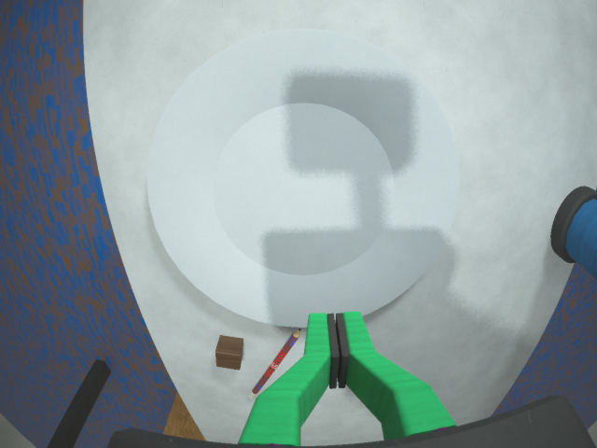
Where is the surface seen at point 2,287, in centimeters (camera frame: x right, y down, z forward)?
(-172.9, 37.3, 113.9)

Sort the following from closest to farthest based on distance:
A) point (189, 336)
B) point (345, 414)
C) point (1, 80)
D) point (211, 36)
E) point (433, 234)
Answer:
point (211, 36), point (433, 234), point (189, 336), point (345, 414), point (1, 80)

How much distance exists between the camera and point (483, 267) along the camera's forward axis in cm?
27.1

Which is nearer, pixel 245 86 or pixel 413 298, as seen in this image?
pixel 245 86

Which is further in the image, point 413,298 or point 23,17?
point 23,17

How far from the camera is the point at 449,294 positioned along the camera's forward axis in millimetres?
284

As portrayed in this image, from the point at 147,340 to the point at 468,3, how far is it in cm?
150.4

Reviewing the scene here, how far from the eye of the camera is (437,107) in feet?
0.64

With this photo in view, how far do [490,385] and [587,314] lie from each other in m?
1.72

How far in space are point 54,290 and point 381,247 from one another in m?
1.55

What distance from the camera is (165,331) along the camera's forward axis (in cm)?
30.8

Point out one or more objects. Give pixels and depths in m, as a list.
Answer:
- cube (229,352): 0.286 m
- pencil (275,363): 0.313 m

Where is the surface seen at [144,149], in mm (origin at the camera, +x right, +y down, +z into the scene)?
(-129, -62, 225)

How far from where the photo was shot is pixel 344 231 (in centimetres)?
25.0

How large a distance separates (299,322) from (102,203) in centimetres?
97.9

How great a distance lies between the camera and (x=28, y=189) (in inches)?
35.53

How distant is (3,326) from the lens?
1.29m

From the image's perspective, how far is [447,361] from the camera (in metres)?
0.33
